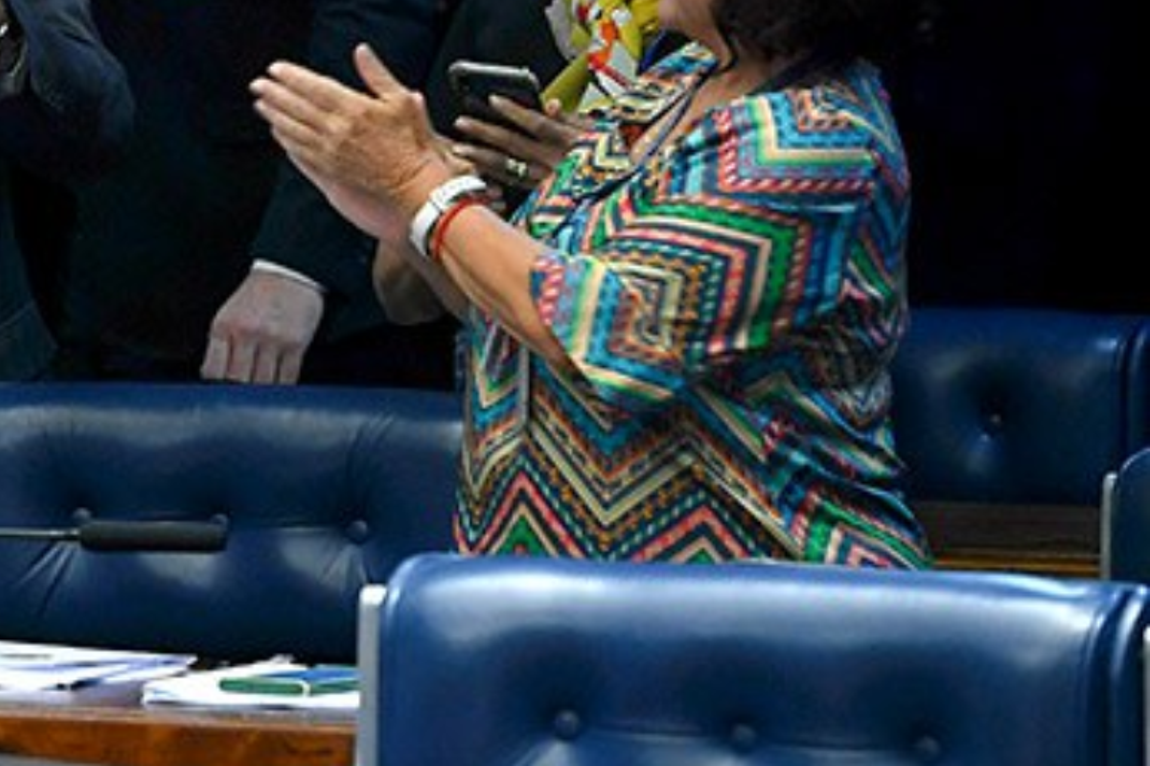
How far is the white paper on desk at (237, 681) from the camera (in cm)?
765.2
